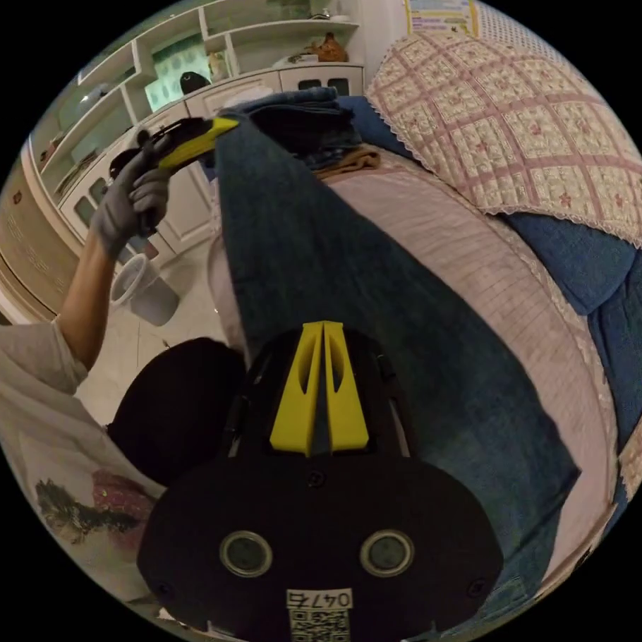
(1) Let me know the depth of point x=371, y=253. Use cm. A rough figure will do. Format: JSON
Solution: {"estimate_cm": 38}
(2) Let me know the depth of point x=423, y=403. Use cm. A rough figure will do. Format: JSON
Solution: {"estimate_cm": 26}
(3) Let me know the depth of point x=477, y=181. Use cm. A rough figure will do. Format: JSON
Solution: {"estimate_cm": 40}
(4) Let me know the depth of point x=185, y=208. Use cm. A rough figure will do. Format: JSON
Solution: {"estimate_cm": 132}
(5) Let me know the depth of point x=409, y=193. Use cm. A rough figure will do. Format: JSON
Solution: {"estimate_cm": 51}
